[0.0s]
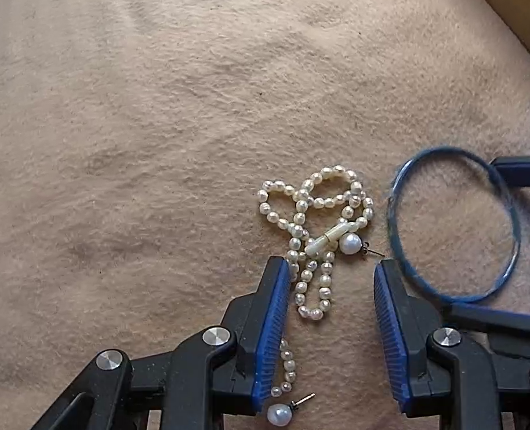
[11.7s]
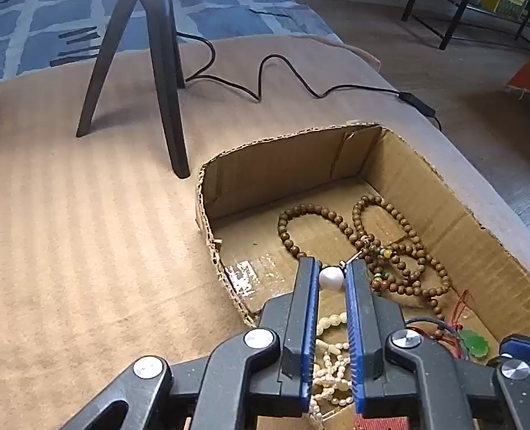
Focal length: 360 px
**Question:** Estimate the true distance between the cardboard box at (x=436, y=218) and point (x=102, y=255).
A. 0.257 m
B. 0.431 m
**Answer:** A.

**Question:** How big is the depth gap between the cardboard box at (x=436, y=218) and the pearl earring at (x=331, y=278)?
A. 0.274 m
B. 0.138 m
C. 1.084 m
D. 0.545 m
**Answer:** B.

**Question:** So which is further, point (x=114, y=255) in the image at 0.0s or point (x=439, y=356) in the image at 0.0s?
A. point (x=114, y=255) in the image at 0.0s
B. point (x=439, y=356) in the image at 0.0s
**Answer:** A.

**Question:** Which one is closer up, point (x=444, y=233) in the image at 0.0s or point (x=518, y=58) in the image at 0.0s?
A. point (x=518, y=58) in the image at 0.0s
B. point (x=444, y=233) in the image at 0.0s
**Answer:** B.

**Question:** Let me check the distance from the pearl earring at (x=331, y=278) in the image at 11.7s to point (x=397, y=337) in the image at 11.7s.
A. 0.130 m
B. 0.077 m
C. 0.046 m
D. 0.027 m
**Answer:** C.

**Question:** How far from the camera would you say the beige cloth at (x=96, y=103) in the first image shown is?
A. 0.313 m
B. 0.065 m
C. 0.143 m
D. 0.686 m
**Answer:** C.

